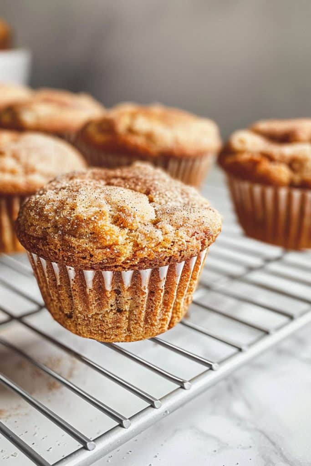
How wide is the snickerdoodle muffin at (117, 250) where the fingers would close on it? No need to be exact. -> 7 centimeters.
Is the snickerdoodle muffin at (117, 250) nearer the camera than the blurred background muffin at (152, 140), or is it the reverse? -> The snickerdoodle muffin.
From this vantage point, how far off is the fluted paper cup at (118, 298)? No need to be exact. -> 30 centimeters.
